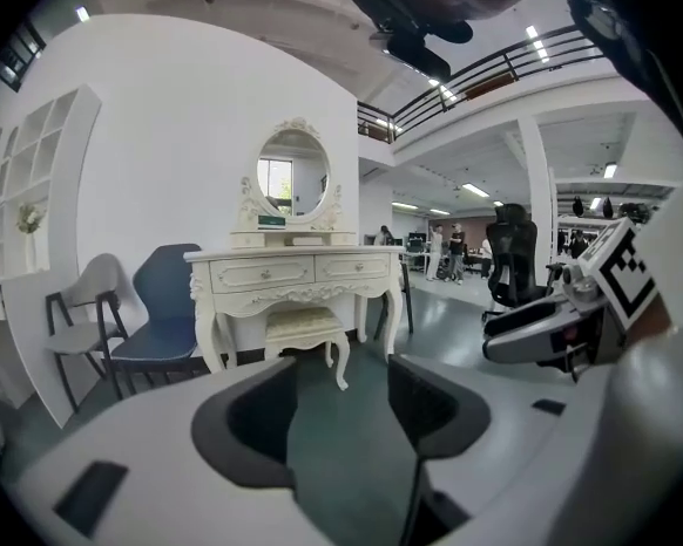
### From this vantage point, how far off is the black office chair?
approximately 107 centimetres

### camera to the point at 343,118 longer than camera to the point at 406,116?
no

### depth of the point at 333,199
approximately 102 centimetres

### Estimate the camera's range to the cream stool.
approximately 71 centimetres

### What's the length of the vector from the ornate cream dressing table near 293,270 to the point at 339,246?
approximately 20 centimetres

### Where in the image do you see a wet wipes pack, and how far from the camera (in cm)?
No wet wipes pack in view, so I can't say.

